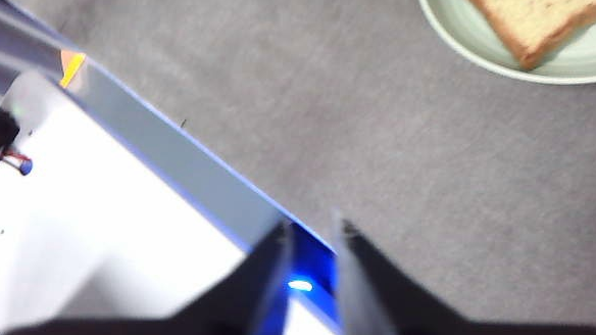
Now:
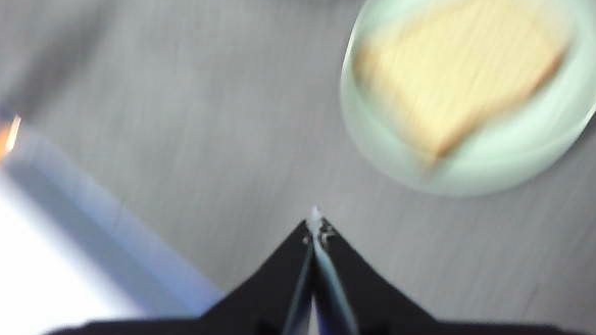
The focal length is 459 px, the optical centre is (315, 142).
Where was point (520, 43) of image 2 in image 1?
out of view
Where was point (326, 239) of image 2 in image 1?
on the gripper
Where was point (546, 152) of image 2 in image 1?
out of view
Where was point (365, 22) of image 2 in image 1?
out of view
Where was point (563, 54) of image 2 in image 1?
out of view
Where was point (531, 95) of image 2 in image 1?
out of view
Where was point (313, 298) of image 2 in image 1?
on the gripper
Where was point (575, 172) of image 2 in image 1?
out of view
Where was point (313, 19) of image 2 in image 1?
out of view
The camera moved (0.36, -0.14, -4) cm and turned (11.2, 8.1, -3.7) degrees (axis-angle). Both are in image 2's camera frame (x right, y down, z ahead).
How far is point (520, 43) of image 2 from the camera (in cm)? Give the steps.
In image 1: out of view, so can't triangulate
Estimated depth: about 38.5 cm
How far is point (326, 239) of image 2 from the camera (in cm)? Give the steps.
In image 1: it moves with the camera, so can't triangulate
Estimated depth: about 11.5 cm
